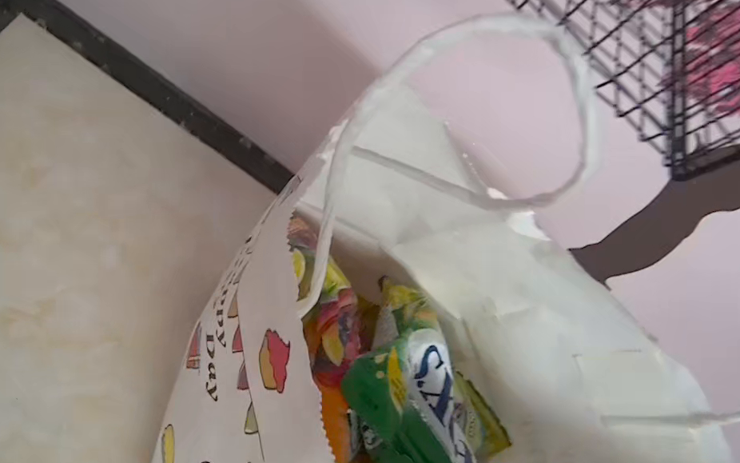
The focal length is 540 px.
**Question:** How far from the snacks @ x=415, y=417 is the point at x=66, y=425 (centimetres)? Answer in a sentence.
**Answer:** The direct distance between the point at x=66, y=425 and the snacks @ x=415, y=417 works out to 23.6 cm.

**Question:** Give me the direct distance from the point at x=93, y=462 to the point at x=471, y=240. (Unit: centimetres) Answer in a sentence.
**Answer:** The point at x=93, y=462 and the point at x=471, y=240 are 28.2 cm apart.

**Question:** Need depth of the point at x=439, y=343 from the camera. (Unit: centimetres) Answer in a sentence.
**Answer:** The estimated depth of the point at x=439, y=343 from the camera is 29.2 cm.

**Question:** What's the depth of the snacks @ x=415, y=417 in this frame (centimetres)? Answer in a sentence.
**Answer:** The snacks @ x=415, y=417 appears at a camera distance of 28.1 cm.

